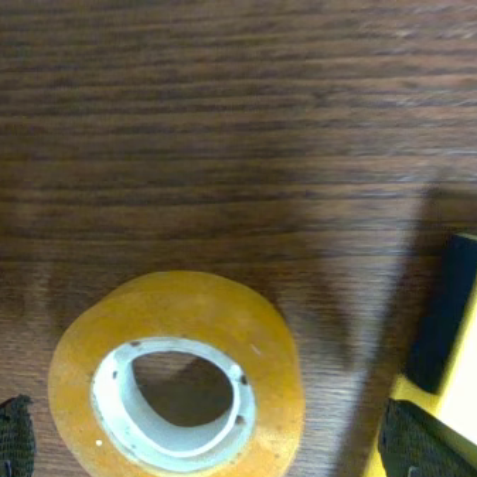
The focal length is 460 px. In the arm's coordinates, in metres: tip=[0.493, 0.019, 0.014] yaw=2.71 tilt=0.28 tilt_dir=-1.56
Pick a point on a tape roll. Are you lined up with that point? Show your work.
Tape roll: pixel (174, 306)
Spot straight below the gripper: (221, 376)
Error right in the picture ≈ -0.008 m
Error up in the picture ≈ 0.024 m
Picture right, in the arm's axes = (cos(yaw), sin(yaw)) = (cos(2.71), sin(2.71)) = (-0.908, 0.418)
Picture up, in the arm's axes = (-sin(yaw), cos(yaw)) = (-0.418, -0.908)
Move = error right * picture right + error up * picture up = -0.008 * (-0.908, 0.418) + 0.024 * (-0.418, -0.908) = (-0.003, -0.025) m
New position = tip + move = (0.493, 0.019) + (-0.003, -0.025) = (0.490, -0.006) m
Length of the move = sqrt((-0.003)^2 + (-0.025)^2) = 0.025 m
Lined up (within 0.02 m)? 0.025 >= 0.02, so no
